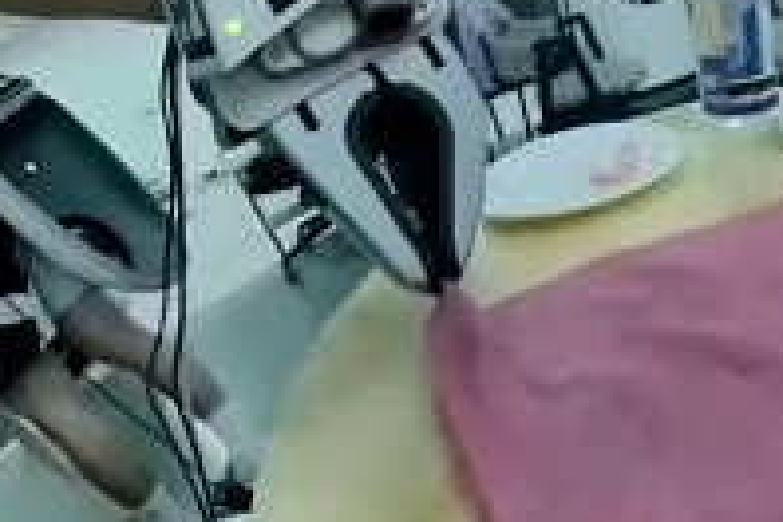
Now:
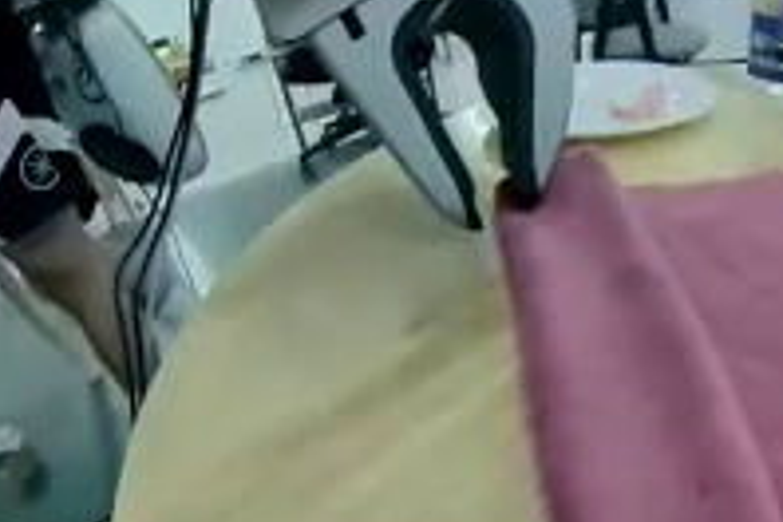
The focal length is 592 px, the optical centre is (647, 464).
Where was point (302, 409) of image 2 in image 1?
[401, 508]
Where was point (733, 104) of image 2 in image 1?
[699, 147]
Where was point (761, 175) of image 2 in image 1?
[744, 211]
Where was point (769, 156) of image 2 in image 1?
[744, 190]
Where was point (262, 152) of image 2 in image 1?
[246, 263]
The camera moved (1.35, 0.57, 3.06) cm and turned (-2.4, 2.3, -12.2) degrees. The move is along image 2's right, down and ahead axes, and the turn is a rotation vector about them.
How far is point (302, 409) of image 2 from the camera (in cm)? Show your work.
Match in image 1: (401, 508)
Lens distortion: too large to triangulate
Depth ≈ 18.8 cm
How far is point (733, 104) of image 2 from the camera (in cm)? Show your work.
Match in image 1: (699, 147)
Lens distortion: too large to triangulate
Depth ≈ 35.4 cm
